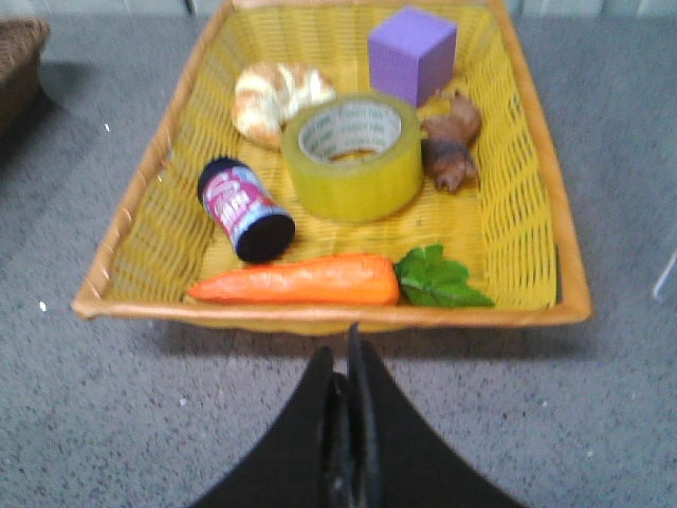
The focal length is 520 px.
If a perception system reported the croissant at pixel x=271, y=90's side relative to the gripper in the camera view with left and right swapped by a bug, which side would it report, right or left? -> right
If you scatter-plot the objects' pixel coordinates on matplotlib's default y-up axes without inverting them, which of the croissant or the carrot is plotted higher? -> the carrot
